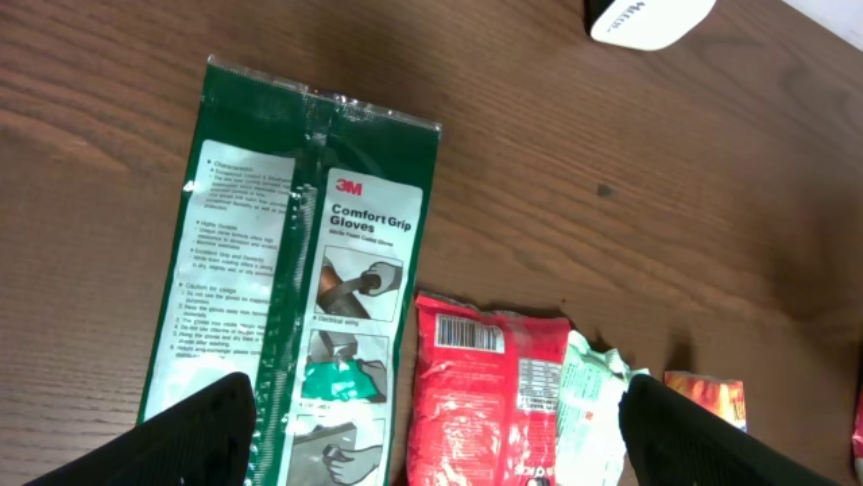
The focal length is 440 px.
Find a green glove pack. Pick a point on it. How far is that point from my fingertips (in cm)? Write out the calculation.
Where the fingertips would meet: pixel (430, 399), depth ≈ 9.5 cm
Green glove pack: pixel (310, 173), depth ≈ 25.5 cm
Ahead = object depth - fingertip depth = 25.5 - 9.5 = 16.0 cm
Right of the fingertips ≈ -7.1 cm
Down from the fingertips ≈ -7.5 cm
Straight-line distance = sqrt(ahead^2 + right^2 + down^2) = sqrt(16.0^2 + (-7.1)^2 + (-7.5)^2) = 19.0 cm
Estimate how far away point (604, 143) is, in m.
0.357
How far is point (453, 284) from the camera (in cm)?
29.7
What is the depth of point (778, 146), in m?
0.443
